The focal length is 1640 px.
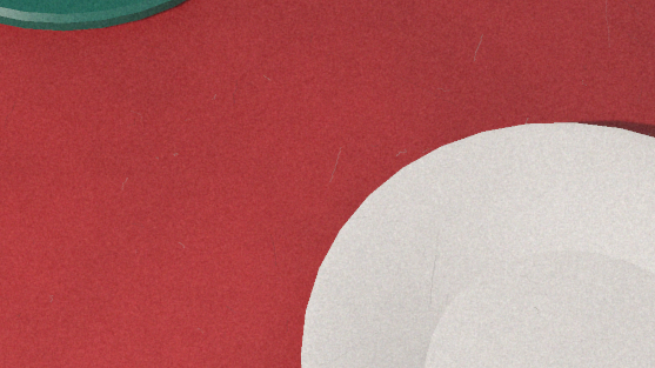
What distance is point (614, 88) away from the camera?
52.7 cm

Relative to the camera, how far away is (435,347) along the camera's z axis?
468 millimetres

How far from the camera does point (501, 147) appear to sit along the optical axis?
48.9cm

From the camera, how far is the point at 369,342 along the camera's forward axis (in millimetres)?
458

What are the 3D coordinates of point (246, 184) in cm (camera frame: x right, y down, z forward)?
(-2.5, 0.0, 49.7)

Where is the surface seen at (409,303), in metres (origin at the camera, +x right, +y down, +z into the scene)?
(0.024, 0.034, 0.470)

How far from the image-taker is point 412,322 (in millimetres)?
468

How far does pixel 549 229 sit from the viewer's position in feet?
1.603

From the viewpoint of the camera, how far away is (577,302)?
0.479m

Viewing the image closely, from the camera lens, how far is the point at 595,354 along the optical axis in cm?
47.1

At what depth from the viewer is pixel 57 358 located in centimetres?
46.1

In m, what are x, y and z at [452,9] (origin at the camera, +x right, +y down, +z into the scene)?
(0.041, -0.057, 0.539)
